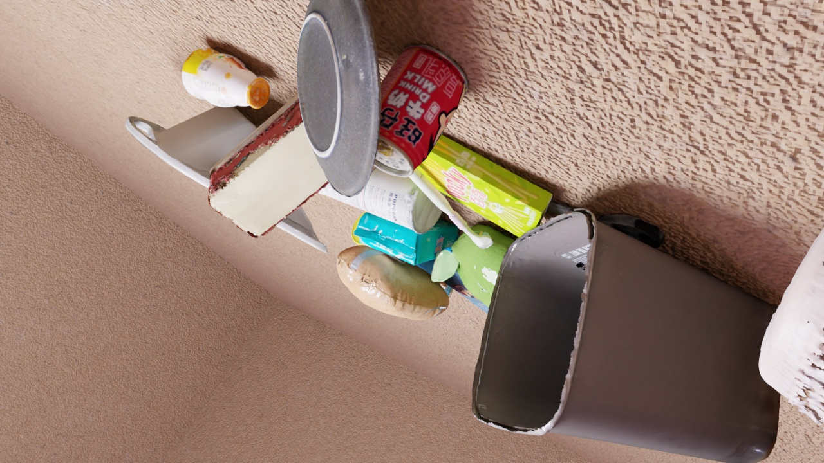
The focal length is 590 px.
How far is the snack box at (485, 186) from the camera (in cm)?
62.3
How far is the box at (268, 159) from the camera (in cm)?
68.2
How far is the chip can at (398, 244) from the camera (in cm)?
97.0
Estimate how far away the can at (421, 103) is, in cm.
49.7
